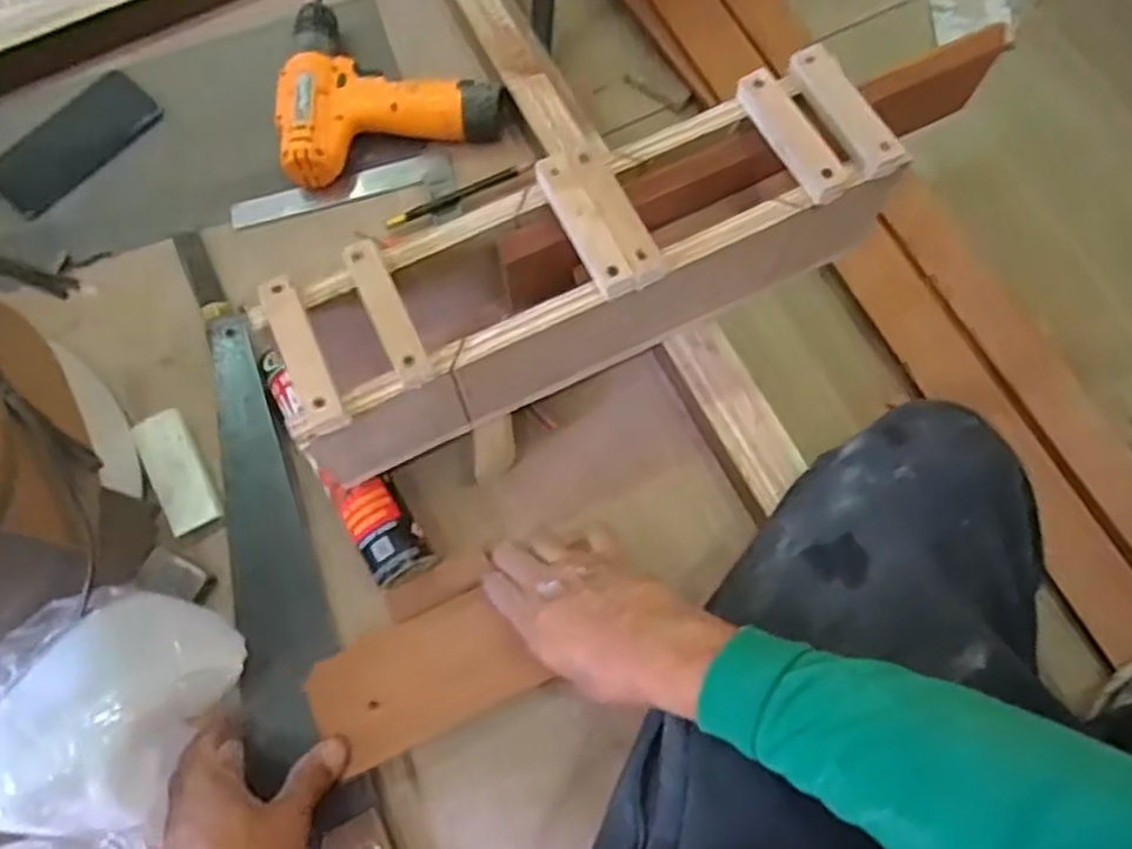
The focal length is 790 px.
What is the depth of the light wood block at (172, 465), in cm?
63.9
